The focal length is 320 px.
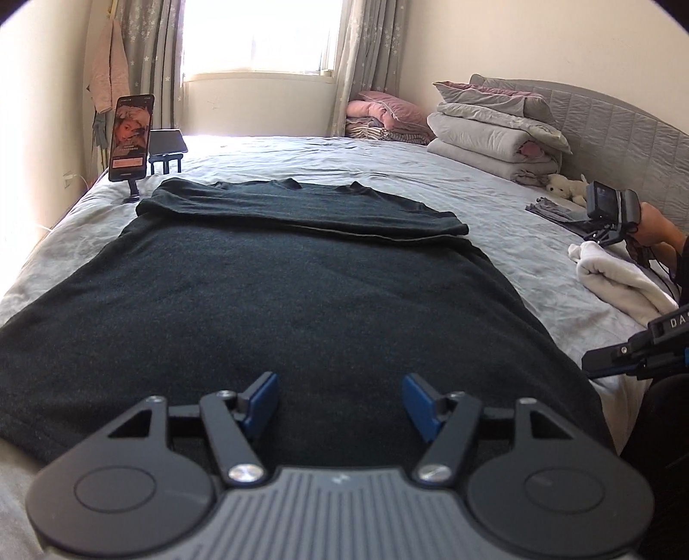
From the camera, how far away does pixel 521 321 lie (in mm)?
254

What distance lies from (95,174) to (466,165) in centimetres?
238.4

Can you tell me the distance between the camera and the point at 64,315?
0.176 metres

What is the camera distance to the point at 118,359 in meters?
0.157

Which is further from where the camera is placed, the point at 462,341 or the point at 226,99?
the point at 226,99

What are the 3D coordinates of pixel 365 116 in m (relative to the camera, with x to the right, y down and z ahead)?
(0.207, -1.466, 2.218)

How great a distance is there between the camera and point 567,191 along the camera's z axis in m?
1.120

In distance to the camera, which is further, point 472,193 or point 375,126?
point 375,126

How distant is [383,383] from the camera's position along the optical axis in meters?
0.181

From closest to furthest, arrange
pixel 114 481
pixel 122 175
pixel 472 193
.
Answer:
pixel 114 481 < pixel 122 175 < pixel 472 193

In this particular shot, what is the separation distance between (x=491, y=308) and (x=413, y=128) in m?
2.250

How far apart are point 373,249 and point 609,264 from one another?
342 millimetres

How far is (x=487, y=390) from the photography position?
0.593 feet

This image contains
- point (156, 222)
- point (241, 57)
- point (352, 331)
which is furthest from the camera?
point (241, 57)

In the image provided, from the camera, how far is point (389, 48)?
7.137 feet

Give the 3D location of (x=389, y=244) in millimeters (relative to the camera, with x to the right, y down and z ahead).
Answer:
(60, -70, 376)

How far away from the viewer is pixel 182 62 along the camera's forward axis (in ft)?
5.273

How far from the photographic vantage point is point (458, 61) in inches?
72.35

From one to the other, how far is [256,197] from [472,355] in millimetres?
396

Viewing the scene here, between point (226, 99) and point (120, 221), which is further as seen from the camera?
point (226, 99)

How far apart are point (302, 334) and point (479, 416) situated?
0.145 m

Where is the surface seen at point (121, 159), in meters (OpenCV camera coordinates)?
(-0.382, -0.254, 0.428)

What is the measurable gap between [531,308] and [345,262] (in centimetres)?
20.0
